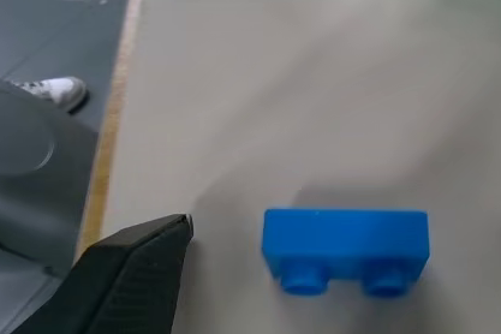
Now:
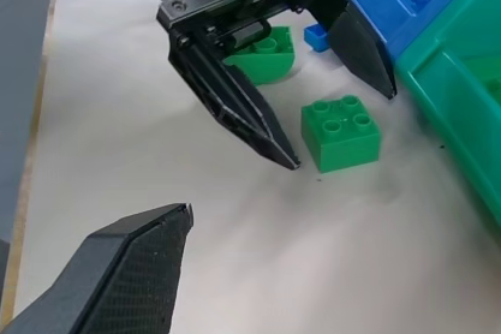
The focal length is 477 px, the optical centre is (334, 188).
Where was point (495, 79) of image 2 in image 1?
out of view
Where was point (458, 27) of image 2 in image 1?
out of view
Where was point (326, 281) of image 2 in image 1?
out of view
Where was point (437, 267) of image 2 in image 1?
out of view
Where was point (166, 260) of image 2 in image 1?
on the gripper
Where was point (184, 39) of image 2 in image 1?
out of view
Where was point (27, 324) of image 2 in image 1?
on the gripper
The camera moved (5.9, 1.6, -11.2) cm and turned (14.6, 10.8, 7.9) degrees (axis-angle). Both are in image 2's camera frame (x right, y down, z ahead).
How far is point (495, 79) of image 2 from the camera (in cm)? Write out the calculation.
In image 1: out of view, so can't triangulate
Estimated depth ≈ 24.0 cm
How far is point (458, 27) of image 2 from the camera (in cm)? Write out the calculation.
In image 1: out of view, so can't triangulate
Estimated depth ≈ 23.2 cm
